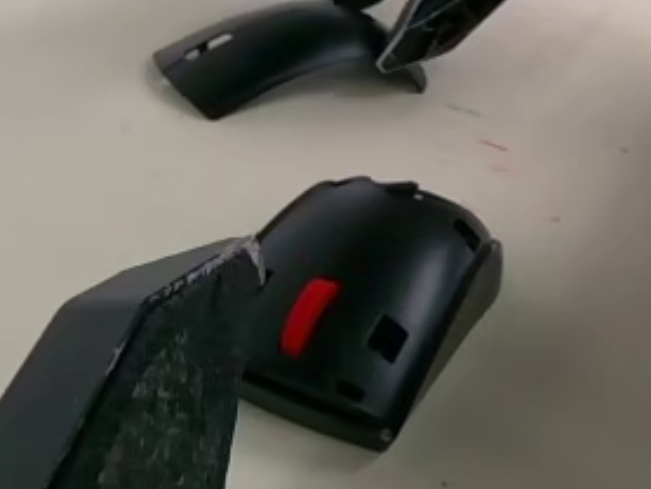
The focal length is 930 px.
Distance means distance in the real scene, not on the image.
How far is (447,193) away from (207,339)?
0.23 meters

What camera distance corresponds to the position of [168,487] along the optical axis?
8.1 cm

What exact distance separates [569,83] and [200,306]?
36.7cm

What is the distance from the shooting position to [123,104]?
34.4cm

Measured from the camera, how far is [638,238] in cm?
30.8

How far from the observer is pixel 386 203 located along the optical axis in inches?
9.97

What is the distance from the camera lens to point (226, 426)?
0.10 m

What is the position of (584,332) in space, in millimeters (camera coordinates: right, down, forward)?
(74, 26, 260)

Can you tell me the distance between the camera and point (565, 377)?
0.799 feet

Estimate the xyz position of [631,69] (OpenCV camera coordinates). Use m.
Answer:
(0.156, -0.089, 0.451)

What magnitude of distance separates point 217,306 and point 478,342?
17.0cm

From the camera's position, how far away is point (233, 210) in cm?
29.3

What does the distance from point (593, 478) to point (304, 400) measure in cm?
7.0

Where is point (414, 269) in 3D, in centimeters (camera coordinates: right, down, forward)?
(2.3, 0.6, 23.3)

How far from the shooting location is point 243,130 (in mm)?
339

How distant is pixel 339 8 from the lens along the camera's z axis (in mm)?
376

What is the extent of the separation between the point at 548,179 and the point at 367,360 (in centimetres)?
15.1

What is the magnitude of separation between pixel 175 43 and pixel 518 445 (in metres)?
0.22
